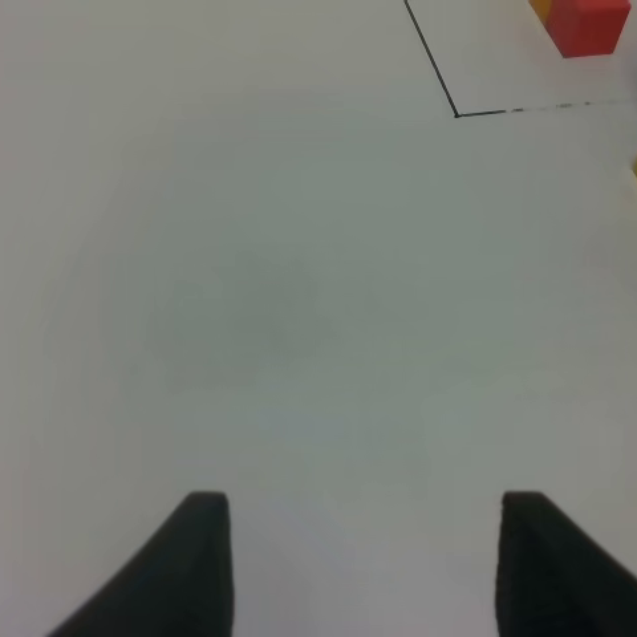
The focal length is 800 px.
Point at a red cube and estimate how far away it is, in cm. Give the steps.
Location: (584, 27)
Edges: (547, 28), (621, 28)
Size in pixels = 621 - 547 = 74 px
True size ≈ 5.4 cm
Distance from the camera = focal length · true size / size in pixels = 800 · 5.4 / 74 = 58.4 cm
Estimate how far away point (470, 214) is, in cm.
48.4
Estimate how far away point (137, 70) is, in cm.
54.7
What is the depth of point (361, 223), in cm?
47.2
